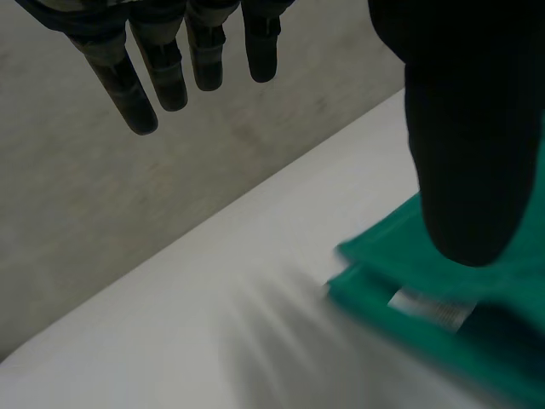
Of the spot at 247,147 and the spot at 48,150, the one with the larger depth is the spot at 247,147.
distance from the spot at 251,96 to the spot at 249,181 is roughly 21.3 centimetres
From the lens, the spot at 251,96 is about 82.3 centimetres away.
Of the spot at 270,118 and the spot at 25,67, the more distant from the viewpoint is the spot at 270,118.
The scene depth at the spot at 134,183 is 78.2 centimetres.
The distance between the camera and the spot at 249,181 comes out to 88.5 centimetres.
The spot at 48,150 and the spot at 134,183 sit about 18.2 centimetres from each other.
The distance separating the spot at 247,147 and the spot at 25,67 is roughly 48.2 centimetres.
